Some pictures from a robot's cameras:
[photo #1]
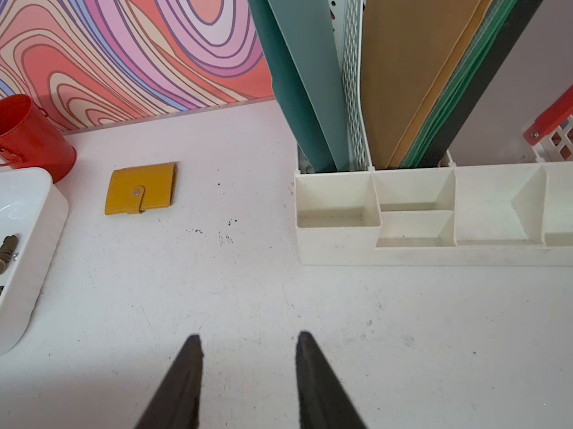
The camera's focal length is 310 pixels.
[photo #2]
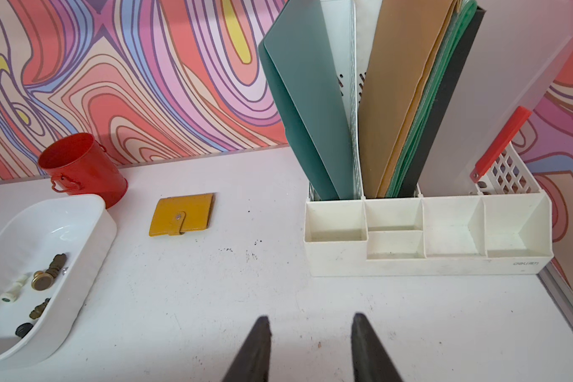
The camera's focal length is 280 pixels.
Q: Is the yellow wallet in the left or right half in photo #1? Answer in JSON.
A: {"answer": "left"}
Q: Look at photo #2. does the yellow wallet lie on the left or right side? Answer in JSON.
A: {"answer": "left"}
